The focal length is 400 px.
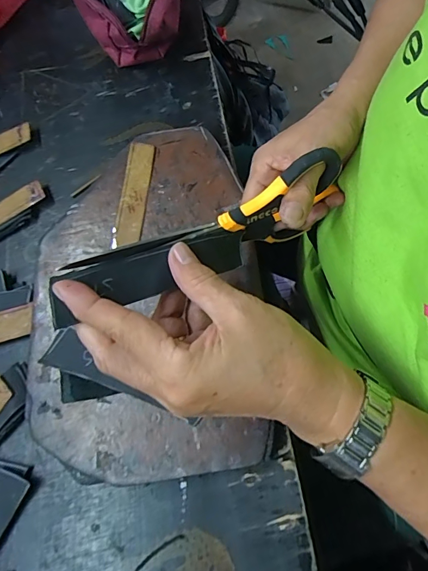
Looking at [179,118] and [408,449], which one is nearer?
[408,449]

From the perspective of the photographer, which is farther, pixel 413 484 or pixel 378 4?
pixel 378 4

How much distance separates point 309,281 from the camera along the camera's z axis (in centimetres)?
36.1

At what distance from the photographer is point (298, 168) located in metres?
0.244

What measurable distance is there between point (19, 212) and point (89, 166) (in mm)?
72

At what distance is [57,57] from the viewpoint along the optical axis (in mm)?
441

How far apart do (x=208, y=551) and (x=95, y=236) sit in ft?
0.755

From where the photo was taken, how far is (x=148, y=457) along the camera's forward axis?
29.6 centimetres

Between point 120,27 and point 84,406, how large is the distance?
1.132 ft

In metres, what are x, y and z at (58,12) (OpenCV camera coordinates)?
(-0.195, -0.345, 0.462)

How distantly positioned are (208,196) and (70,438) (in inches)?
7.69

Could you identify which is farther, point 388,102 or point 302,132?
point 302,132

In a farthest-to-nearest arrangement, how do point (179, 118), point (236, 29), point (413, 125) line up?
point (236, 29)
point (179, 118)
point (413, 125)

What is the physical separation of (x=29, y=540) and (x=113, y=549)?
0.055m

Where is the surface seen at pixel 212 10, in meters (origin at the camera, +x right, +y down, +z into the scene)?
(-0.012, -1.049, 1.324)

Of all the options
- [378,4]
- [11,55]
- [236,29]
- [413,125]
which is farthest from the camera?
[236,29]

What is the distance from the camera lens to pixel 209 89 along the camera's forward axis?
15.33 inches

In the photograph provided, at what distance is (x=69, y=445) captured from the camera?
1.008 ft

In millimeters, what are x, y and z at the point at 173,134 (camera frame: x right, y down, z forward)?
(-38, -147, 361)

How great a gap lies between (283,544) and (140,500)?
96mm

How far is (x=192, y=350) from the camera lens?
0.720 feet

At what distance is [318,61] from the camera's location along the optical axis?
124.1 centimetres

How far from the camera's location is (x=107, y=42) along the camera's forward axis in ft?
1.321
